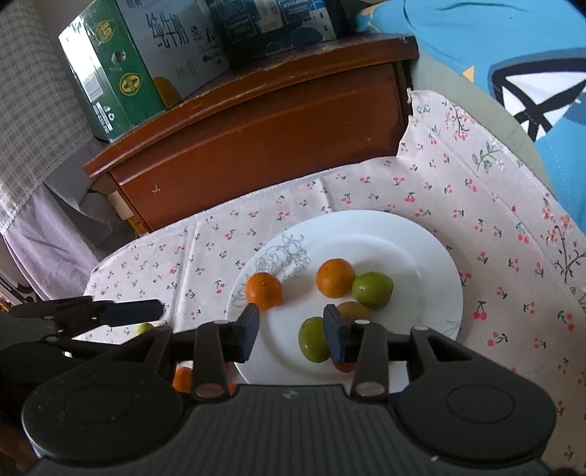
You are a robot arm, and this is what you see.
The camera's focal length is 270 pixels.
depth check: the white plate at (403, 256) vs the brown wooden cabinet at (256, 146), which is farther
The brown wooden cabinet
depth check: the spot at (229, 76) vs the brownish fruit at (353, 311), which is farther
The spot at (229, 76)
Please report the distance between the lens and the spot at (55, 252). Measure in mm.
~482 millimetres
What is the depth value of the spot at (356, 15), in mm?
~371 millimetres
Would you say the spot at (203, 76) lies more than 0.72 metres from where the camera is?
No
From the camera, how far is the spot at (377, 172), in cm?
~33.7 centimetres
